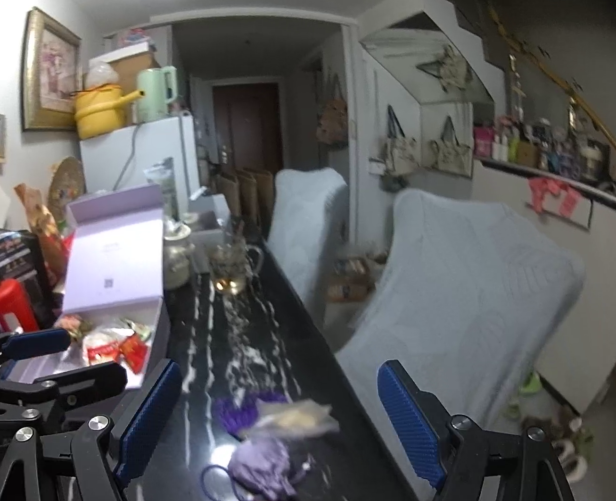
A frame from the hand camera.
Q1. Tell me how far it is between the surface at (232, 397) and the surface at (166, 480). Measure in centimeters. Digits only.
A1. 14.1

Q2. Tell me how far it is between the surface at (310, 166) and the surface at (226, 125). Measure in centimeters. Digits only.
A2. 134.2

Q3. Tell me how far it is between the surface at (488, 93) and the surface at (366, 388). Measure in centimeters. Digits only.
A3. 182.5

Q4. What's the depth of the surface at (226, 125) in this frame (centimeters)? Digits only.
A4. 361.6

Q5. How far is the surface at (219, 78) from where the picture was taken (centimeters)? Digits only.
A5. 330.2

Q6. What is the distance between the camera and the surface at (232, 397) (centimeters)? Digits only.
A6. 32.6

